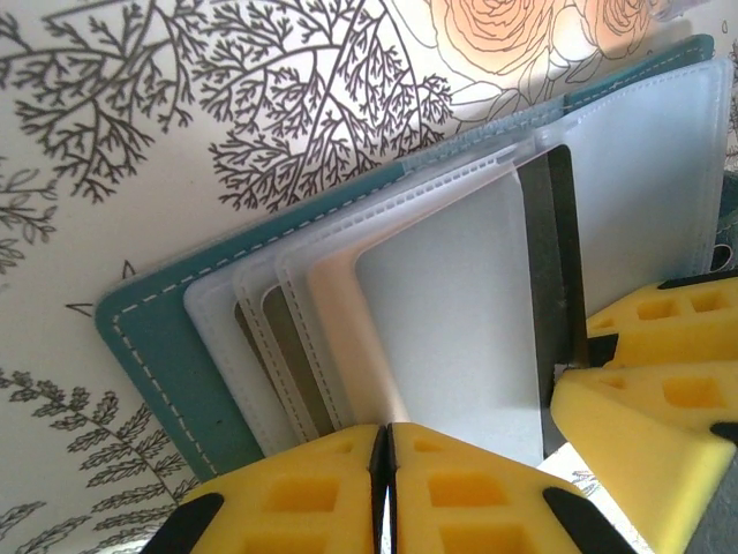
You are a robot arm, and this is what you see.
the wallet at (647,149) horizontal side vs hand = right
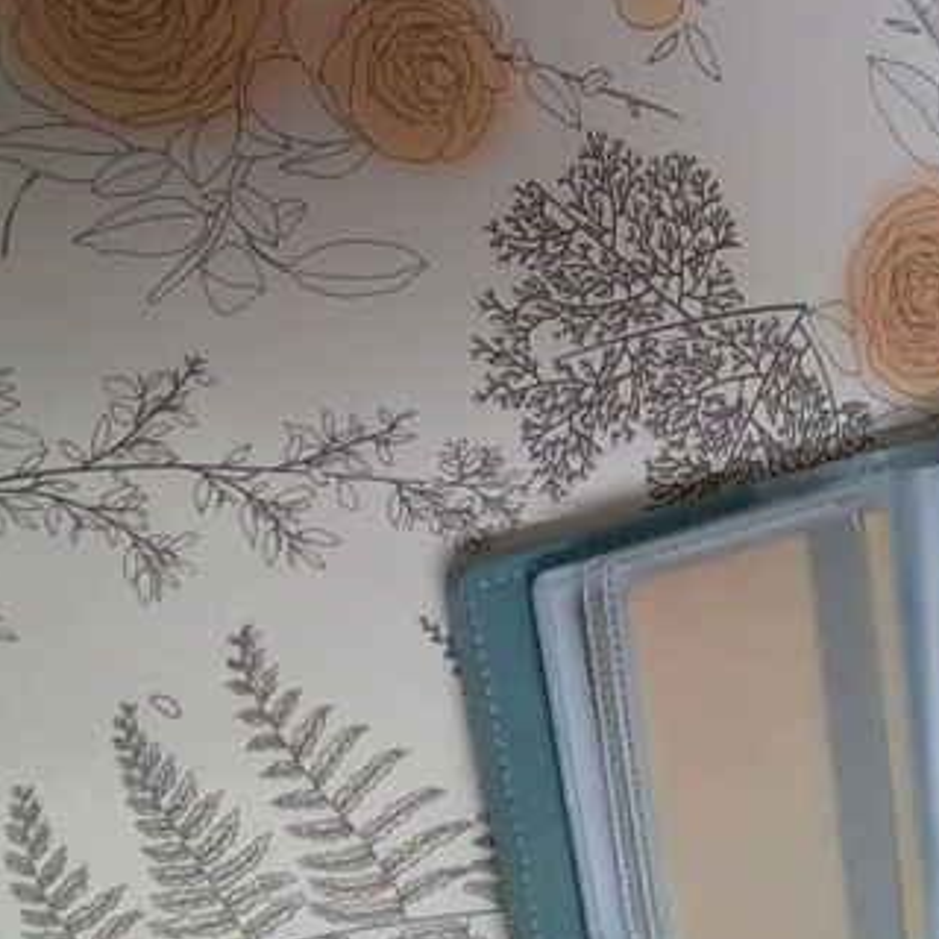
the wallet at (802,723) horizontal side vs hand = right
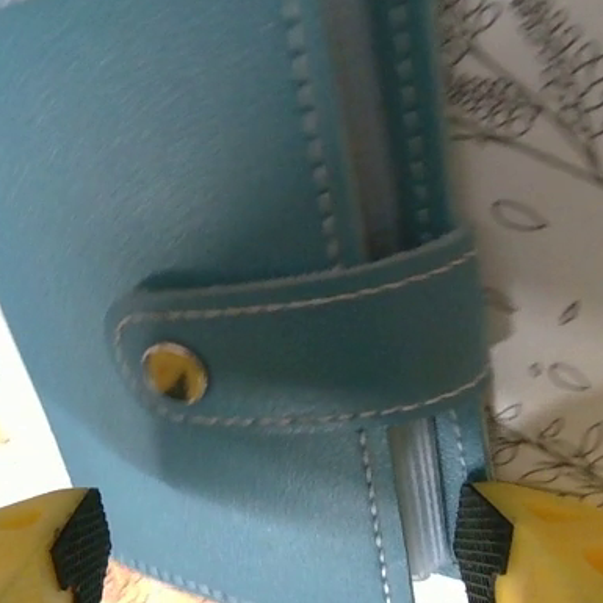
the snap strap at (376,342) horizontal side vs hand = right
